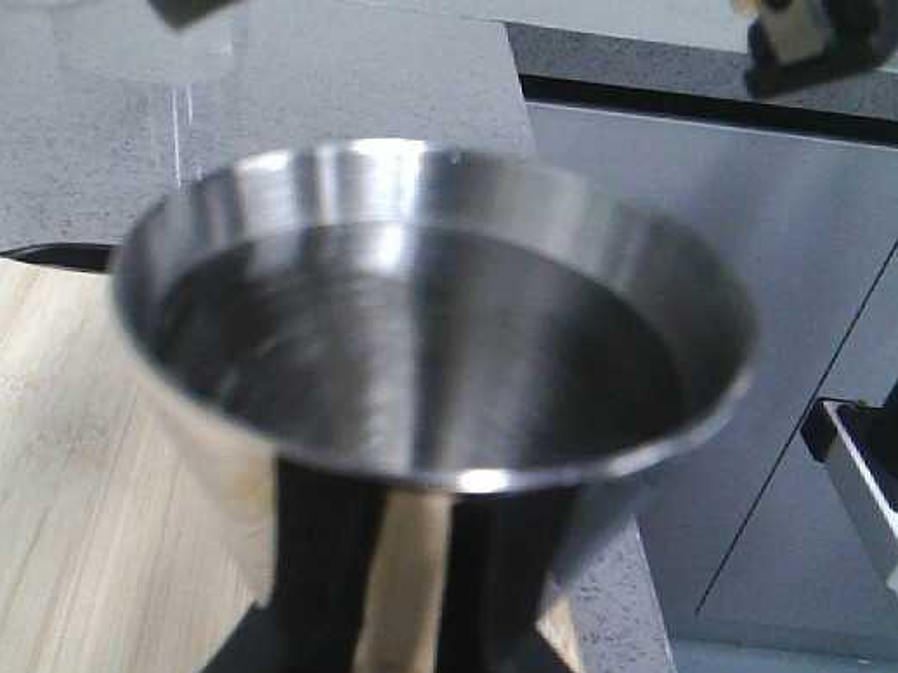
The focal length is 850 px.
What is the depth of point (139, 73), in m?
0.51
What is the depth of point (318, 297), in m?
0.08
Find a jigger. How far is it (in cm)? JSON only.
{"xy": [427, 363], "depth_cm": 8.8}
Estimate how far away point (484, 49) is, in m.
0.64
